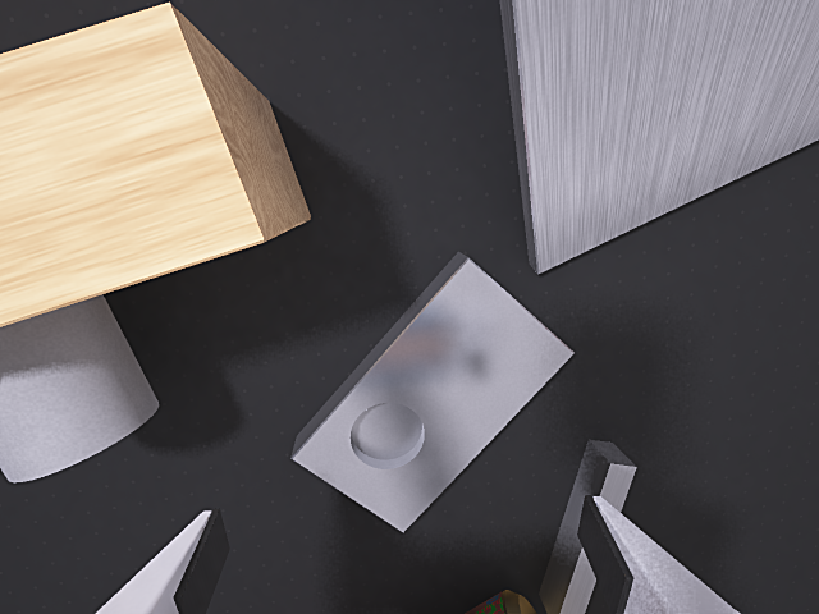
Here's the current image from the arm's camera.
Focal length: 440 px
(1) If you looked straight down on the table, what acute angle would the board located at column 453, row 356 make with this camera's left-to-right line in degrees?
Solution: 49 degrees
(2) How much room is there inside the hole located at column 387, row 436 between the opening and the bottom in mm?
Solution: 6 millimeters
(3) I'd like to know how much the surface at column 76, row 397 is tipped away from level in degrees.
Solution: 44 degrees
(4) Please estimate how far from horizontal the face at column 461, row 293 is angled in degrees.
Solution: 0 degrees
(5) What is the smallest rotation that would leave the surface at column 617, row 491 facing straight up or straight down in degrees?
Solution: 0 degrees
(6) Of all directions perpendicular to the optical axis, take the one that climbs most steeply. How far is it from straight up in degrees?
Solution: 75 degrees
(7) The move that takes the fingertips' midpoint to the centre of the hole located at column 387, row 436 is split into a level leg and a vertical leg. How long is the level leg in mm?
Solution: 4 millimeters
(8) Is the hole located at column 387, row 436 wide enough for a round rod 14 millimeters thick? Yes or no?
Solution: yes
